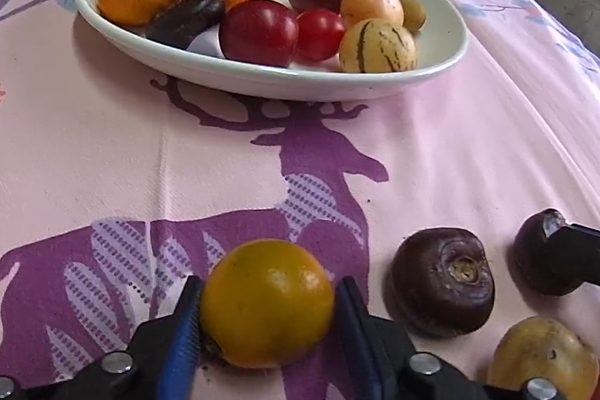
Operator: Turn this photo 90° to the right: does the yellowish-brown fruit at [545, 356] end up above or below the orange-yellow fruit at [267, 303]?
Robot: below
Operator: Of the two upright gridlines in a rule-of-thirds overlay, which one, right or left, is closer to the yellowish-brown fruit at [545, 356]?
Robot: right
